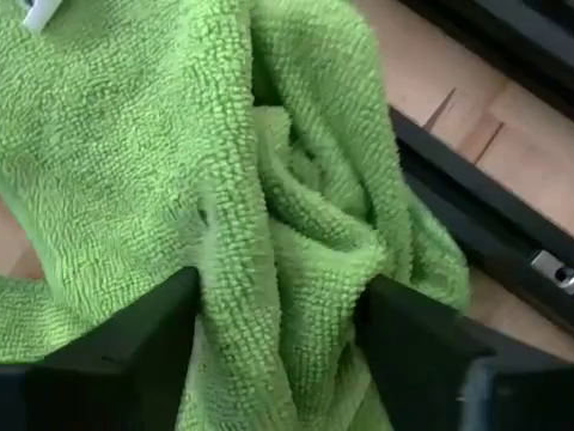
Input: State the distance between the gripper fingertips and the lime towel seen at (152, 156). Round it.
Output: 5 cm
